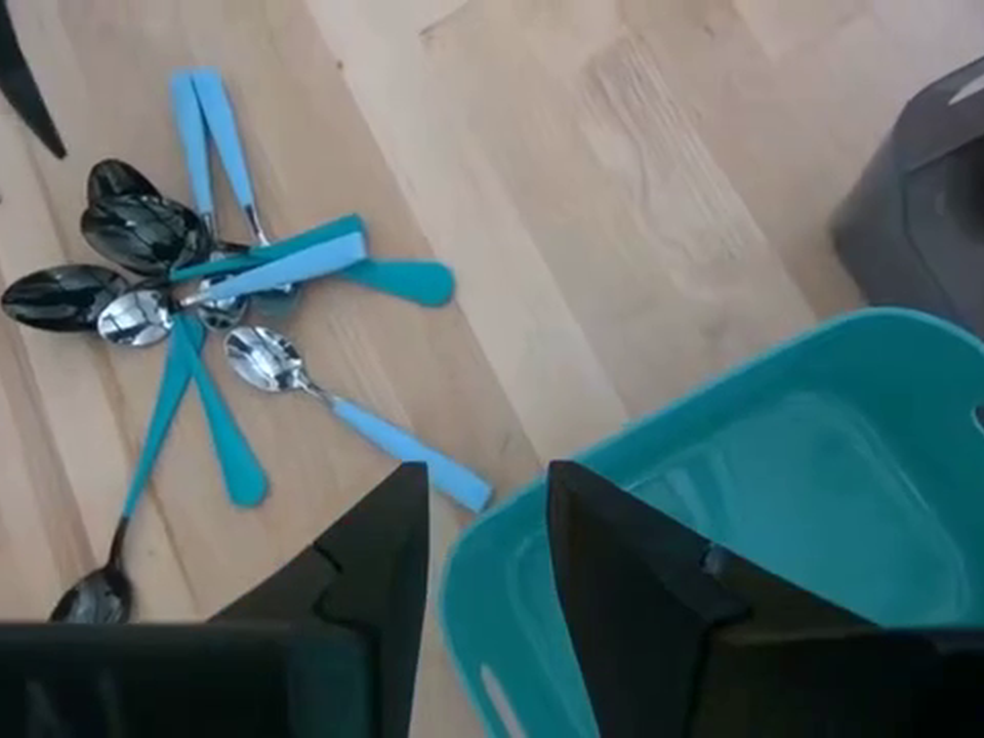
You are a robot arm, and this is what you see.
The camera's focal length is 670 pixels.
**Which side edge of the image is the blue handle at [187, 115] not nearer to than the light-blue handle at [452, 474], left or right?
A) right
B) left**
A) right

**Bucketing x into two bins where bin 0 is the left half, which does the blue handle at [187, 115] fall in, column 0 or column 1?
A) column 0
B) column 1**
A) column 0

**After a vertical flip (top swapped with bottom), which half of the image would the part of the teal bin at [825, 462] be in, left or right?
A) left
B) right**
B) right

